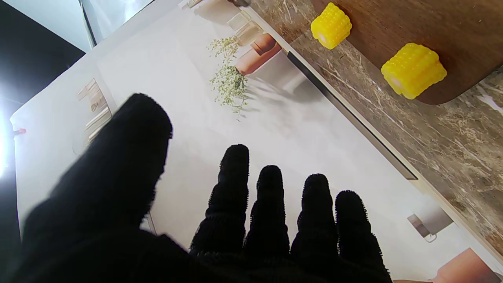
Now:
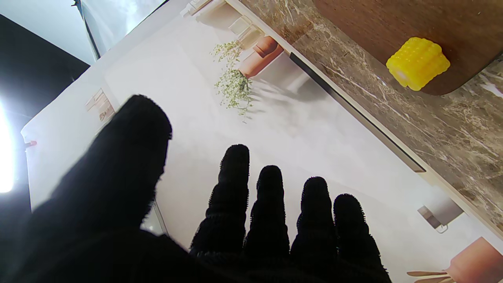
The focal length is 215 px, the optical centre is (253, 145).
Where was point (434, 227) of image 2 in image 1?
[423, 236]
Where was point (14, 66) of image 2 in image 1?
[8, 51]
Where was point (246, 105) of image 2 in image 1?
[240, 103]
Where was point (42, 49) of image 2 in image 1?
[37, 34]
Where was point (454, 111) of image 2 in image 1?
[449, 121]
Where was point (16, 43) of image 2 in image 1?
[11, 27]
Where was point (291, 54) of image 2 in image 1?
[289, 53]
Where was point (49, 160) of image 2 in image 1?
[38, 150]
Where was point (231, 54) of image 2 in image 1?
[228, 50]
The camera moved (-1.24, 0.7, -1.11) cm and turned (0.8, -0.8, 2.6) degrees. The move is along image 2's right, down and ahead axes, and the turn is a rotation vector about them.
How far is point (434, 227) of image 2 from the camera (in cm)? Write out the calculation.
Match in image 1: (423, 236)
Lens distortion: small
With the camera's turn undone = (423, 236) rotated by (-0.8, 0.8, -2.6) degrees = (433, 233)
Parallax in y = 233 - 227 = 6 px, too small to triangulate
Depth by eye: about 45.6 cm
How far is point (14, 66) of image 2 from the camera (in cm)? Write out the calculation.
Match in image 1: (8, 51)
Lens distortion: too large to triangulate
Depth by eye: about 240.7 cm
